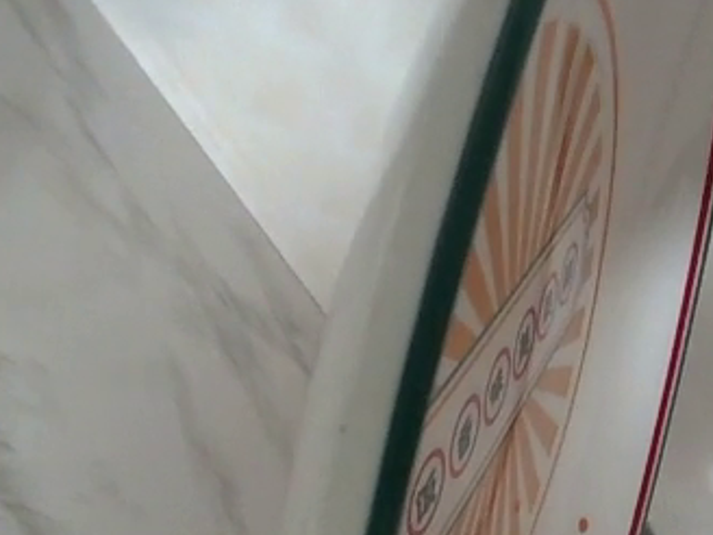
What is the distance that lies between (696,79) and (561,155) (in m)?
0.05

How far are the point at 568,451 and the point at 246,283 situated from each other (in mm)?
268

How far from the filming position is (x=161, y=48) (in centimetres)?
39.5

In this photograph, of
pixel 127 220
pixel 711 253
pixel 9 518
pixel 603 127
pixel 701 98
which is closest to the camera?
pixel 603 127

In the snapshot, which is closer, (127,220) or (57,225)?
(57,225)

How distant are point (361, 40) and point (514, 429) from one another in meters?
0.25

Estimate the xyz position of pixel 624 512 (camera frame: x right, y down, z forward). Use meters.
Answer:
(0.066, 0.061, 0.212)

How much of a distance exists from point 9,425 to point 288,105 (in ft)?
0.65

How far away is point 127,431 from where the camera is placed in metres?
0.33

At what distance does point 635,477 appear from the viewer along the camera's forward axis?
0.704 feet

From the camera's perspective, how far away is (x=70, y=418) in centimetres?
30.9

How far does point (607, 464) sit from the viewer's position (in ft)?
0.67

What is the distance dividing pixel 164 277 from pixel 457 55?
33.4cm

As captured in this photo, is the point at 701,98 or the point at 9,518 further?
the point at 9,518

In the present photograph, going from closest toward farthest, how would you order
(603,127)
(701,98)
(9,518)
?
1. (603,127)
2. (701,98)
3. (9,518)

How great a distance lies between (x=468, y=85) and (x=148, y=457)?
310 mm

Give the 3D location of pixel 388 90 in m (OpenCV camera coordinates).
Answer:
(0.013, -0.077, 0.388)

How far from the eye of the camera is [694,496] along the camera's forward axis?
1.783ft

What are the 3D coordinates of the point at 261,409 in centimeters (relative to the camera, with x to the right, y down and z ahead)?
(-4.7, 7.1, 41.8)

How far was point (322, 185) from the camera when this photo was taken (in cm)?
43.2

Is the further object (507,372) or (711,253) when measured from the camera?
(711,253)

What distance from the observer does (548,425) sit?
0.582ft

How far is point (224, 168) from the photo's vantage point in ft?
1.43
